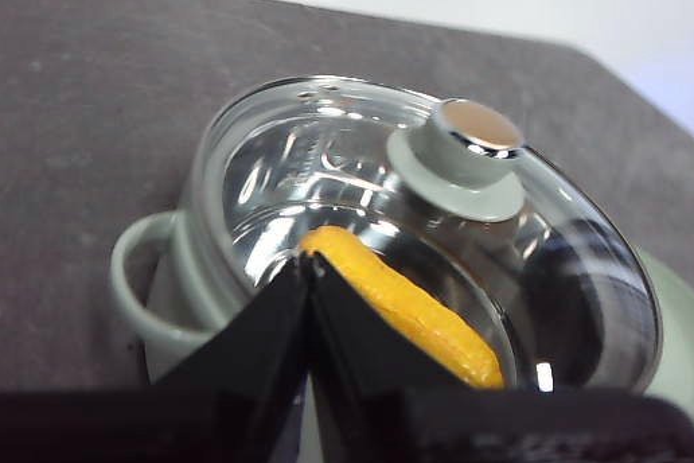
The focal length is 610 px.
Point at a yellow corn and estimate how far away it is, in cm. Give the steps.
Location: (412, 302)
Edge pixels: (310, 233), (504, 380)
Apparent span = sqrt((504 - 310)^2 + (380 - 233)^2) = 243 px
Real span: about 12.3 cm
Depth = focal length * real span / apparent span = 610 * 12.3 / 243 = 30.9 cm
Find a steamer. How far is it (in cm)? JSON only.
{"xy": [183, 290], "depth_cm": 25.6}
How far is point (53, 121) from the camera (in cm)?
49.3
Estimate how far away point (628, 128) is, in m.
0.831
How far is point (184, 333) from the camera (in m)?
0.232
